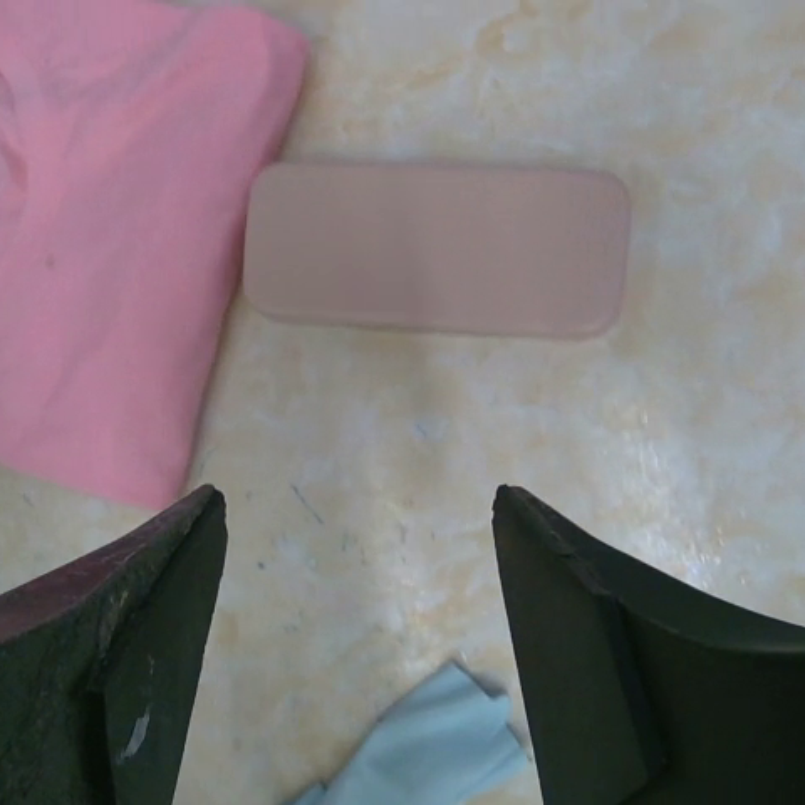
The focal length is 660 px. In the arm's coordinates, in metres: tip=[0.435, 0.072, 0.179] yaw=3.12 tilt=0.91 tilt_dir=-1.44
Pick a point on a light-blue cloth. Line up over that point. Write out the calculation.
Light-blue cloth: pixel (443, 747)
Where the gripper would land: (429, 458)
Error right in the picture: about 0.008 m
Error up in the picture: about -0.136 m
Picture right, in the arm's axes = (cos(yaw), sin(yaw)) = (cos(3.12), sin(3.12)) = (-1.000, 0.022)
Picture up, in the arm's axes = (-sin(yaw), cos(yaw)) = (-0.022, -1.000)
Move = error right * picture right + error up * picture up = 0.008 * (-1.000, 0.022) + (-0.136) * (-0.022, -1.000) = (-0.005, 0.136) m
Target = tip + move = (0.435, 0.072) + (-0.005, 0.136) = (0.430, 0.208) m
Length of the move = sqrt((-0.005)^2 + 0.136^2) = 0.136 m
Lined up before the move (within 0.02 m)? 0.136 >= 0.02, so no
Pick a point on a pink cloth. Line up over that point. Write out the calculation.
Pink cloth: pixel (104, 133)
Where the gripper would land: (429, 458)
Error right in the picture: about -0.151 m
Error up in the picture: about 0.151 m
Picture right, in the arm's axes = (cos(yaw), sin(yaw)) = (cos(3.12), sin(3.12)) = (-1.000, 0.022)
Picture up, in the arm's axes = (-sin(yaw), cos(yaw)) = (-0.022, -1.000)
Move = error right * picture right + error up * picture up = -0.151 * (-1.000, 0.022) + 0.151 * (-0.022, -1.000) = (0.148, -0.154) m
Target = tip + move = (0.435, 0.072) + (0.148, -0.154) = (0.583, -0.082) m
Length of the move = sqrt(0.148^2 + (-0.154)^2) = 0.214 m
Lined up before the move (within 0.02 m)? 0.214 >= 0.02, so no
